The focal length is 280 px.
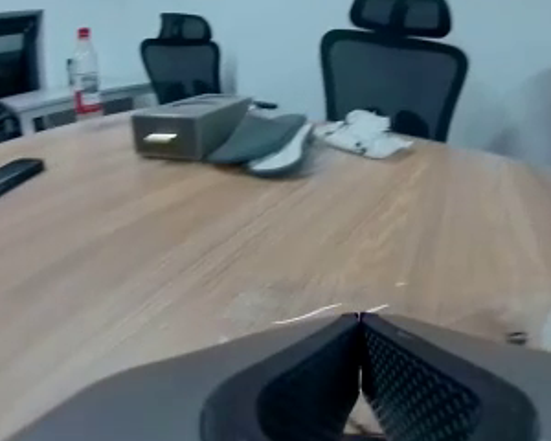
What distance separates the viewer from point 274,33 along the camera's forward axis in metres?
1.478

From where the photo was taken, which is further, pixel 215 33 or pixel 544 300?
pixel 215 33

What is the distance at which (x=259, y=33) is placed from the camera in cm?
153.6

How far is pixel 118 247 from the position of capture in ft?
0.835

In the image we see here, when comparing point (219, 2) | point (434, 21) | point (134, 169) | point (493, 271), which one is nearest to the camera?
point (493, 271)

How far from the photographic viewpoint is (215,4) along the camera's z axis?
5.301ft

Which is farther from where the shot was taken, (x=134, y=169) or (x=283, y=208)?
(x=134, y=169)

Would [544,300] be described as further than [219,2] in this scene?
No

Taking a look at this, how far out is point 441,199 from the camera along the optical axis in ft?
1.019

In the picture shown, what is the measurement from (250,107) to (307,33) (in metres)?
1.164

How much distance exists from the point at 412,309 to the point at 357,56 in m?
0.904

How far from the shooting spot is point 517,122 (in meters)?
0.917

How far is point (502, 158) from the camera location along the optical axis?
0.451 meters

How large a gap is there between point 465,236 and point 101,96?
83.53 inches

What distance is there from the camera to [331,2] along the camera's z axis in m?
1.197

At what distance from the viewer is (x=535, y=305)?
0.503ft

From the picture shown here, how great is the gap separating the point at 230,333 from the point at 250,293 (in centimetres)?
3.6

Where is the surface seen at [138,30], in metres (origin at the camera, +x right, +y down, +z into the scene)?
(-1.306, -1.597, 2.119)

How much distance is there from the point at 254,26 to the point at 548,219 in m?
1.846

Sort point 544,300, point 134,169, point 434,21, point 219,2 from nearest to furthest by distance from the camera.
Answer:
point 544,300 < point 134,169 < point 434,21 < point 219,2

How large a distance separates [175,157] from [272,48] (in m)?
1.459

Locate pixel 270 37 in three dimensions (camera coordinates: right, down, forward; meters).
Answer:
(-0.079, -1.104, 1.504)

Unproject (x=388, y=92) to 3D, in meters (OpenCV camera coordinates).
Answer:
(0.370, -0.436, 0.820)
